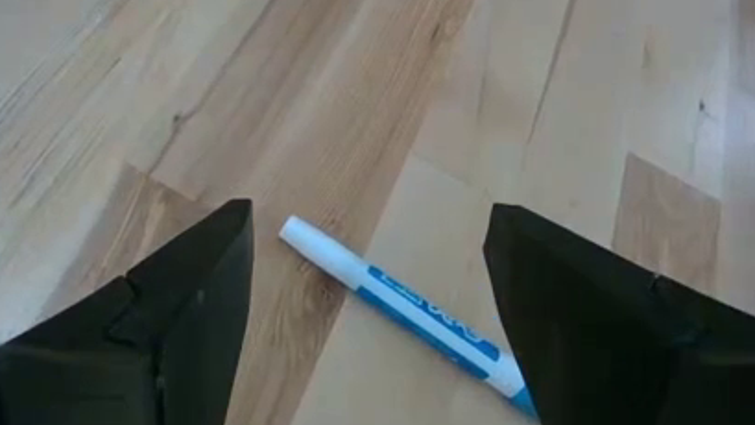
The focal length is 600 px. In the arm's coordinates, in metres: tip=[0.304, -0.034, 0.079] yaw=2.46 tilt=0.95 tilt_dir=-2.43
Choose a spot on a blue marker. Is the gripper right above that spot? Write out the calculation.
Blue marker: pixel (407, 315)
Spot straight below the gripper: (285, 345)
Offset right in the picture ~ 0.037 m
Offset up in the picture ~ 0.010 m
Picture right, in the arm's axes = (cos(yaw), sin(yaw)) = (cos(2.46), sin(2.46)) = (-0.777, 0.630)
Picture up, in the arm's axes = (-sin(yaw), cos(yaw)) = (-0.630, -0.777)
Move = offset right * picture right + offset up * picture up = 0.037 * (-0.777, 0.630) + 0.010 * (-0.630, -0.777) = (-0.035, 0.016) m
Goal = tip + move = (0.304, -0.034) + (-0.035, 0.016) = (0.269, -0.018) m
Length of the move = sqrt((-0.035)**2 + 0.016**2) = 0.038 m
Lined up (within 0.02 m)? 0.038 >= 0.02, so no
